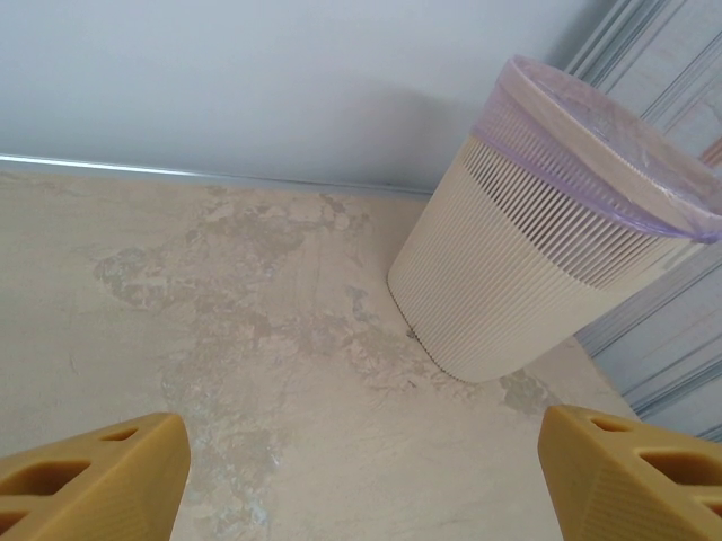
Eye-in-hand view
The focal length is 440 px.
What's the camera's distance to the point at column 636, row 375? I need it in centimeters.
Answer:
I'd say 70.1 cm.
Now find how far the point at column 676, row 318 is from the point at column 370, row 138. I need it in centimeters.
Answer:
~55.8 cm
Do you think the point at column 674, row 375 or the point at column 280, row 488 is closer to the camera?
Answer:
The point at column 280, row 488 is closest.
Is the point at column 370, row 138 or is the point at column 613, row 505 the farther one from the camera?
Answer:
The more distant is the point at column 370, row 138.
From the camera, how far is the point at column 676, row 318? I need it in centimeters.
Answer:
Maybe 65.4 cm.
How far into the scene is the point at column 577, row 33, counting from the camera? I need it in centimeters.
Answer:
Estimated at 75.3 cm.
